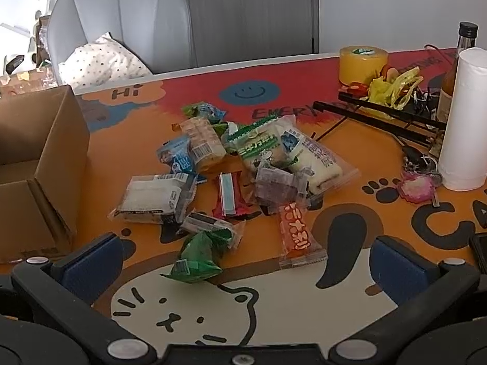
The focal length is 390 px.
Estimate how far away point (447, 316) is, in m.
0.068
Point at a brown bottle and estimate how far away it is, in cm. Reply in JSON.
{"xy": [467, 31], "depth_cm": 41.9}
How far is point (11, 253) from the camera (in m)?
0.324
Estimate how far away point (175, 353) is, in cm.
5.6
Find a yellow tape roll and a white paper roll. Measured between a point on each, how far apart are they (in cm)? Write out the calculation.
Yellow tape roll: pixel (361, 64), depth: about 58.7 cm
White paper roll: pixel (485, 73), depth: about 30.9 cm
Gap across the image: about 7.3 cm
Depth gap = 58.7 - 30.9 = 27.8 cm
Total distance = sqrt(gap across the image^2 + depth gap^2) = sqrt(7.3^2 + 27.8^2) = 28.7 cm
